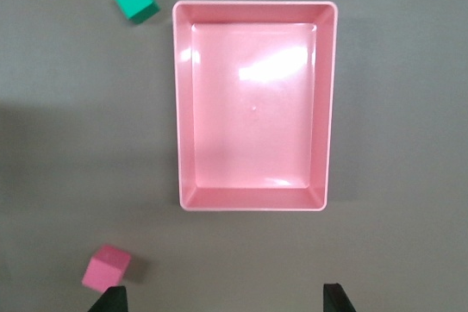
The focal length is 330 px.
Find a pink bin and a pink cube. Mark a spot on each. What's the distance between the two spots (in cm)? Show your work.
Pink bin: pixel (254, 60), depth ≈ 59.8 cm
Pink cube: pixel (109, 265), depth ≈ 63.0 cm
Offset across the image ≈ 46.7 cm
Depth offset = 63.0 − 59.8 = 3.2 cm
Straight-line distance = √(offset across the image² + depth offset²) = √(46.7² + 3.2²) = 46.8 cm
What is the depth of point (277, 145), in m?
0.631
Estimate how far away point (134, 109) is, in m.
0.616
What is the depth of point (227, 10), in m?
0.521
